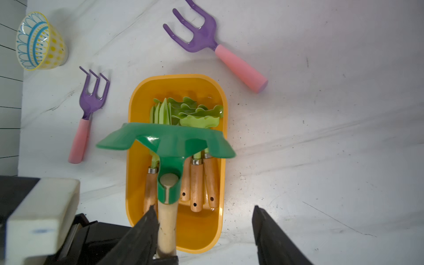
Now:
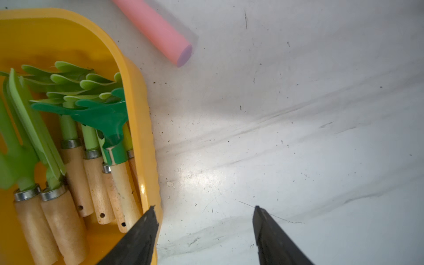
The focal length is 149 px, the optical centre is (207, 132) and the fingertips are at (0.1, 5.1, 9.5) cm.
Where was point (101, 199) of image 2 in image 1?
[185, 182]
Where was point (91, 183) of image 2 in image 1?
[186, 169]
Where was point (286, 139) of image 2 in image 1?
[347, 149]
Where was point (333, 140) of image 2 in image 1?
[398, 153]
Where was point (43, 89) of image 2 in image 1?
[174, 110]
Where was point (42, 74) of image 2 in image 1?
[175, 102]
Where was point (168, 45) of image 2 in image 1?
[252, 81]
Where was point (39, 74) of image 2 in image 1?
[174, 102]
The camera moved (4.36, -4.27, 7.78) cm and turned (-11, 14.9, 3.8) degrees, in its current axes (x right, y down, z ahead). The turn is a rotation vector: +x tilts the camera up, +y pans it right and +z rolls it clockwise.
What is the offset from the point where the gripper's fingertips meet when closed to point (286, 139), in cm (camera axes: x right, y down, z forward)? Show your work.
In image 1: (347, 149)
Lens distortion: small
Without the rotation = (347, 149) rotated by (11, -14.9, -3.8) degrees = (287, 113)
Shift in y = 113 − 139 = -26 px
Pixels from centre = 113 − 132 = -19 px
Depth = (focal length × move down − pixels from centre × move ahead) / shift = (149 × (-4.27) − (-19) × 7.78) / (-26) = (-636.23 − (-147.82)) / (-26) = -488.41 / (-26) = 18.8 cm
Right of the camera = (x − centre x) × depth / focal length = (286 − 207) × 18.8 / 149 = 10.0 cm
Down from the camera = (y − centre y) × depth / focal length = (139 − 132) × 18.8 / 149 = 0.9 cm
Offset = (right, down, depth) − fingertips = (10.0, 0.9, 18.8) − (0.1, 5.1, 9.5) = (9.9, -4.2, 9.3) cm
Is that point where the fingertips would close? no
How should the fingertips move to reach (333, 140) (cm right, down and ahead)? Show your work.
In image 1: (398, 153)
Lens distortion: small
Without the rotation = (398, 153) rotated by (11, -14.9, -3.8) degrees = (320, 114)
Shift in y = 114 − 140 = -26 px
Pixels from centre = 114 − 132 = -18 px
Depth = (focal length × move down − pixels from centre × move ahead) / shift = (149 × (-4.27) − (-18) × 7.78) / (-26) = (-636.23 − (-140.04)) / (-26) = -496.19 / (-26) = 19.1 cm
Right of the camera ≈ 16.3 cm
Down from the camera ≈ 0.9 cm
Offset = (right, down, depth) − fingertips = (16.3, 0.9, 19.1) − (0.1, 5.1, 9.5) = (16.2, -4.2, 9.6) cm
Is that point where the fingertips would close? no
